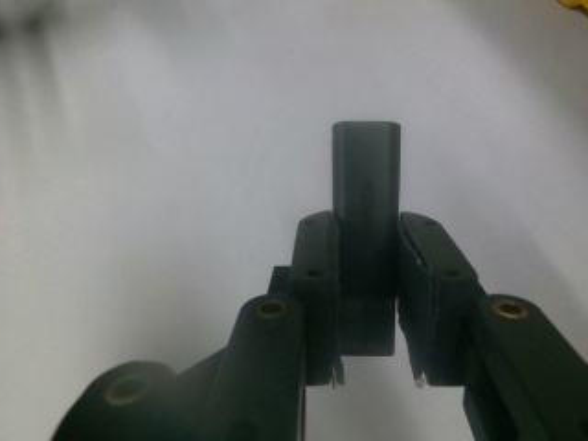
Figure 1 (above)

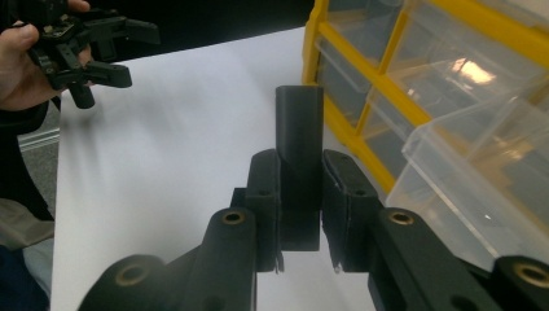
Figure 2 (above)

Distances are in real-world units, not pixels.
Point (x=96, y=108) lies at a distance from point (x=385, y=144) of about 0.413 meters.
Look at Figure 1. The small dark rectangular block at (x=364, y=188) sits 0.091 meters from the camera.
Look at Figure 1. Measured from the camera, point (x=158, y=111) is 0.253 meters away.
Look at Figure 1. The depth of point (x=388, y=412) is 0.154 meters.
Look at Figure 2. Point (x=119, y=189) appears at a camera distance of 0.338 meters.
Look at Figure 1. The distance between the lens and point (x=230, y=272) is 0.195 meters.
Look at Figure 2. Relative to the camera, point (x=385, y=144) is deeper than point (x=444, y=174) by 0.195 meters.
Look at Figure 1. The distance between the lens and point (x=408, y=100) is 0.216 meters.
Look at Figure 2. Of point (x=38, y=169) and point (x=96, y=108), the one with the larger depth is point (x=38, y=169).
